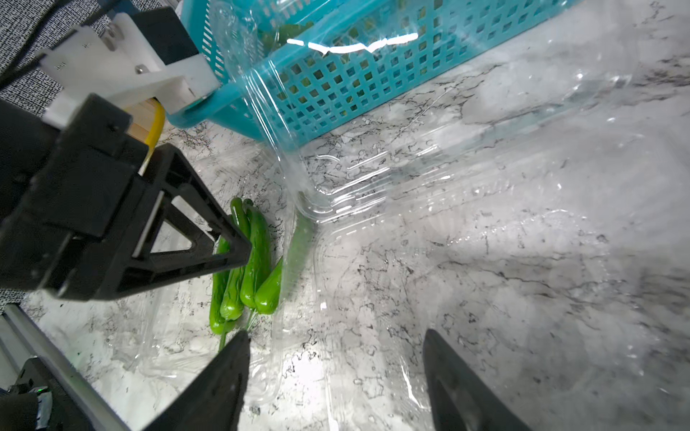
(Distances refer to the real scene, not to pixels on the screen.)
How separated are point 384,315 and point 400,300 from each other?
0.016 metres

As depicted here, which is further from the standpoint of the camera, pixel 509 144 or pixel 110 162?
pixel 509 144

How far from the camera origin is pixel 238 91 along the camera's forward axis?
16.8 centimetres

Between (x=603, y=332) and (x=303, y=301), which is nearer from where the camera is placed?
(x=603, y=332)

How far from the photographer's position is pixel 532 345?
0.137 metres

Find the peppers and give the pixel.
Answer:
[253,260]

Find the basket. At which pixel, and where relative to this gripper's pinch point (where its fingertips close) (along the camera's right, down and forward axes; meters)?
(336, 85), offset (0.000, -0.148, 0.109)

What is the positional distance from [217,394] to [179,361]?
8.97 inches

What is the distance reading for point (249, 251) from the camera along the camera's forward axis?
0.169 metres

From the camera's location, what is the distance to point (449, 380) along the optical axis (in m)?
0.077

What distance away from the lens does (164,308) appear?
0.275 metres

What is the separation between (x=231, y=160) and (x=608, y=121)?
1.174 ft

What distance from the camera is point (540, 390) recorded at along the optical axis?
130 mm

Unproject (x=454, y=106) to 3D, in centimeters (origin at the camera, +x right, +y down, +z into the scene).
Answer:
(10.2, -8.2, 20.8)

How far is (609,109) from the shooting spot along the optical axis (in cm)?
16.0

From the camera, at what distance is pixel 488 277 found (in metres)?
0.157

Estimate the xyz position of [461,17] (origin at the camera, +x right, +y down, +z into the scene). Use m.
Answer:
(0.093, -0.131, 0.178)

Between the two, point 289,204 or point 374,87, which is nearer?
point 374,87

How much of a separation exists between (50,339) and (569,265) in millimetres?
607

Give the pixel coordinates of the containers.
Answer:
(374, 187)
